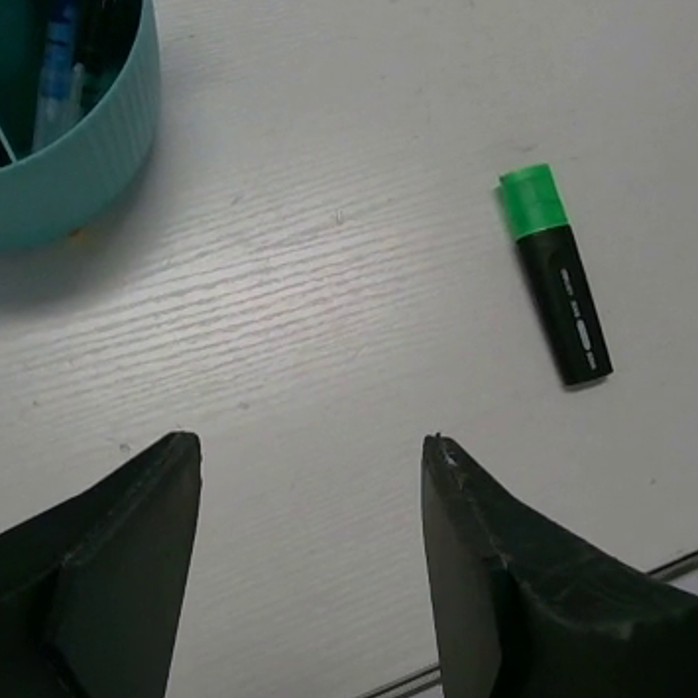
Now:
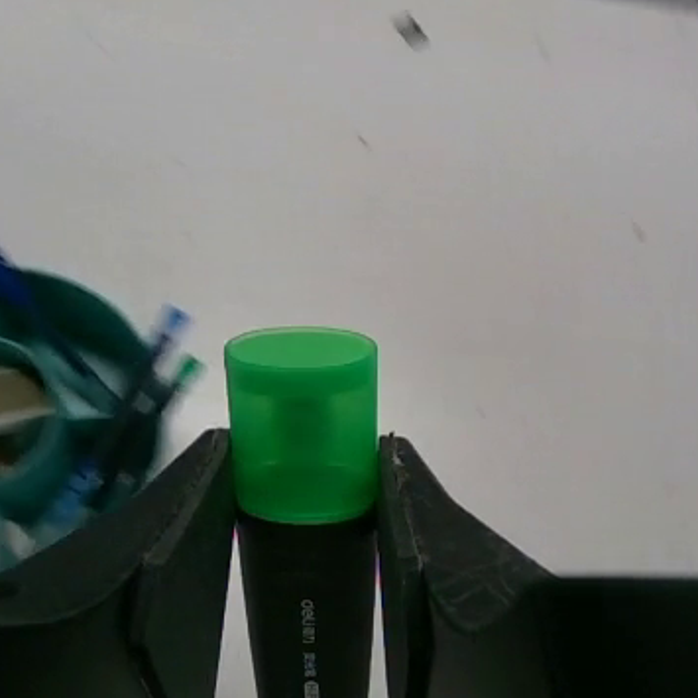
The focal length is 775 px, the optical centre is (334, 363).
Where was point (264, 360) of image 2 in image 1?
moved
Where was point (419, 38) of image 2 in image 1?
out of view
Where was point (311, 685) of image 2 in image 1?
moved
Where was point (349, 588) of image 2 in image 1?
moved
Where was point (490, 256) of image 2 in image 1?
out of view
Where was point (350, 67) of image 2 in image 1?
out of view
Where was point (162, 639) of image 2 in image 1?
on the gripper
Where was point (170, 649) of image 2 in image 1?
on the gripper
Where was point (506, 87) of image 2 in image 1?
out of view
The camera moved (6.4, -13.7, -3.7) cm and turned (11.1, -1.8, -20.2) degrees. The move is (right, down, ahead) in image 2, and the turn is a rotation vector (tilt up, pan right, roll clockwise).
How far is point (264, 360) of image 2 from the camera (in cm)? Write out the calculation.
Match in image 1: it moved, so can't triangulate
Estimated depth ≈ 12.7 cm
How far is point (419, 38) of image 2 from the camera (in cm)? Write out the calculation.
Match in image 1: out of view, so can't triangulate
Estimated depth ≈ 55.3 cm
